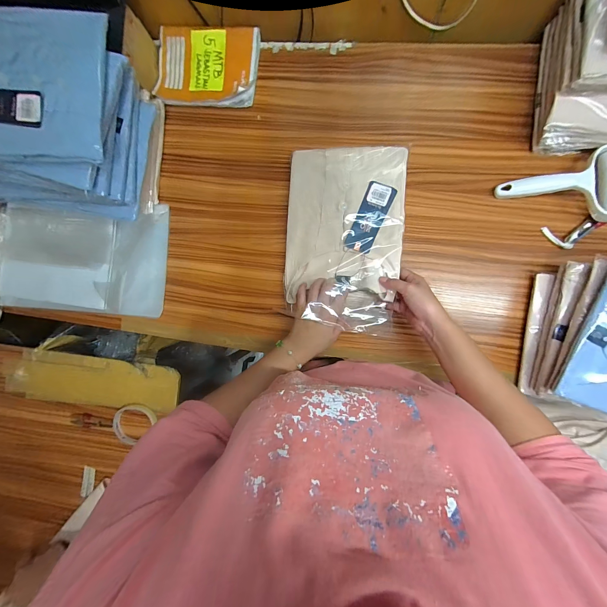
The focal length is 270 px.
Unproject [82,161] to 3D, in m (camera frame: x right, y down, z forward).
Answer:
(-0.321, -0.206, 0.386)

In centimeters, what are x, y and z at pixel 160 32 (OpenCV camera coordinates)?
(-28.7, -54.5, 53.4)

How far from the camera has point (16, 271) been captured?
559 millimetres

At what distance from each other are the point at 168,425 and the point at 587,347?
0.57 metres

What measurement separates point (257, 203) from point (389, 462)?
1.656 ft

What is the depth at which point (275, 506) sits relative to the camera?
16.8 centimetres

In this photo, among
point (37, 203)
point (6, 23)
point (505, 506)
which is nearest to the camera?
point (505, 506)

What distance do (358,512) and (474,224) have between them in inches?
19.60

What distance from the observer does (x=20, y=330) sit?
999mm

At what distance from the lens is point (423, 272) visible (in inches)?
19.13

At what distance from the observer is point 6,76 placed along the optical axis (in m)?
0.36

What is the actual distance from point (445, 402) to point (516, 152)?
486mm

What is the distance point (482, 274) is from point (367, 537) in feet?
1.54

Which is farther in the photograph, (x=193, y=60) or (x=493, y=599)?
(x=193, y=60)

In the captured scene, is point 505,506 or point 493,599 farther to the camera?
point 505,506

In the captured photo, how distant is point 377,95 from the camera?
50.0 centimetres

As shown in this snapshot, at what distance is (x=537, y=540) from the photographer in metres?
0.16

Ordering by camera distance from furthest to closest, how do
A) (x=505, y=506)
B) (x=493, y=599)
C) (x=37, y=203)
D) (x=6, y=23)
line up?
(x=37, y=203)
(x=6, y=23)
(x=505, y=506)
(x=493, y=599)

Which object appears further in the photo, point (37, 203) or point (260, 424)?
point (37, 203)

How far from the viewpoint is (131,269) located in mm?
533

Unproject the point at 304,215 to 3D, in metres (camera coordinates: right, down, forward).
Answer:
(0.002, -0.161, 0.486)

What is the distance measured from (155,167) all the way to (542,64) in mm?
723

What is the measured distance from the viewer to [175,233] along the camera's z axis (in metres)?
0.55
